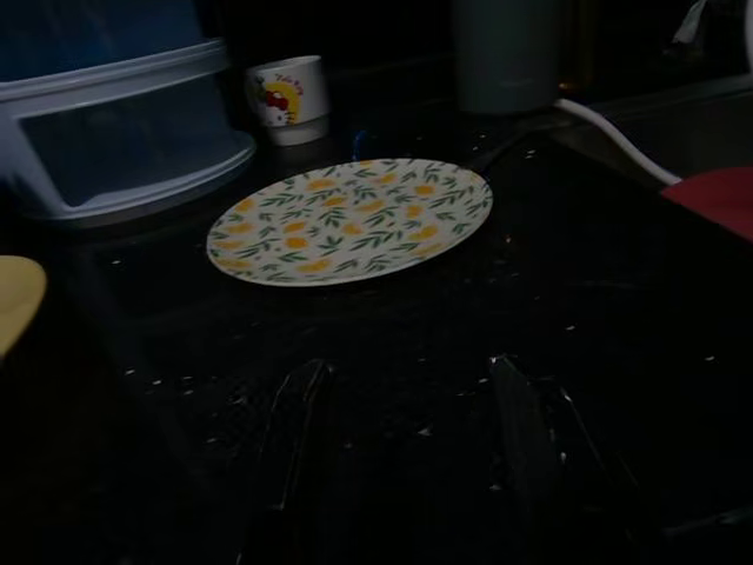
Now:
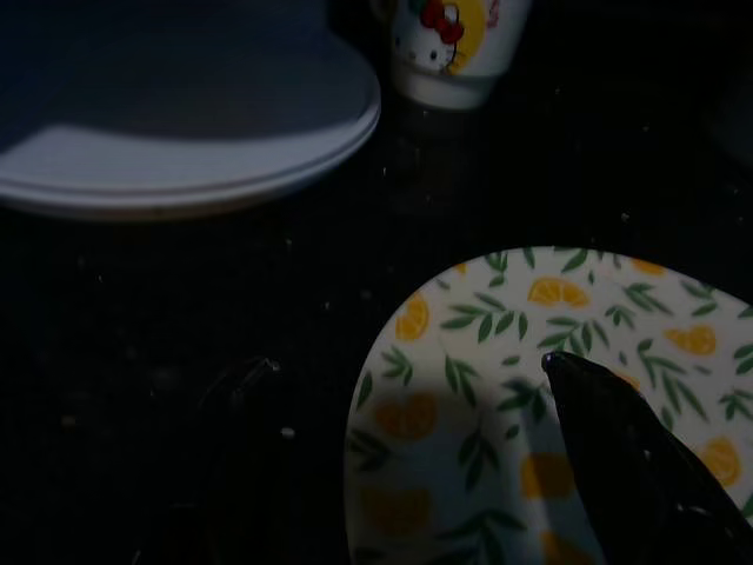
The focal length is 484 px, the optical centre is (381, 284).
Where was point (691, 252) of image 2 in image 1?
[416, 156]
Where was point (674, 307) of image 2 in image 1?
[378, 172]
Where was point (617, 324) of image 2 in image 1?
[347, 185]
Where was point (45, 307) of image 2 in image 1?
[104, 245]
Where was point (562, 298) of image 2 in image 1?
[323, 185]
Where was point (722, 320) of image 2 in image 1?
[400, 168]
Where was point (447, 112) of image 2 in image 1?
[302, 144]
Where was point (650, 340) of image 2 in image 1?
[362, 185]
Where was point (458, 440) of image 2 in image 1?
[257, 229]
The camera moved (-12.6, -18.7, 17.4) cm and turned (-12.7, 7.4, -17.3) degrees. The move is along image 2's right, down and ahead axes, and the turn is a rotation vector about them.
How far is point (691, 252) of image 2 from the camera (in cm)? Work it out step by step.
Same point in image 1: (416, 156)
Lens distortion: small
Without the rotation = (416, 156) rotated by (12.7, -7.4, 17.3) degrees = (411, 43)
Shift in x = 411 - 691 = -280 px
Pixels from centre = 411 - 381 = 30 px
Depth = (focal length * move right - pixels from centre * move ahead) / shift = (484 * (-12.6) - 30 * 17.4) / (-280) = (-6098.4 - 522) / (-280) = -6620.4 / (-280) = 23.6 cm
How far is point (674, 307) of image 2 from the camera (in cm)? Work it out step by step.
Same point in image 1: (378, 172)
Lens distortion: small
Without the rotation = (378, 172) rotated by (12.7, -7.4, 17.3) degrees = (367, 46)
Shift in x = 367 - 674 = -307 px
Pixels from centre = 367 - 381 = -14 px
Depth = (focal length * move right - pixels from centre * move ahead) / shift = (484 * (-12.6) - (-14) * 17.4) / (-307) = (-6098.4 - (-243.6)) / (-307) = -5854.8 / (-307) = 19.1 cm
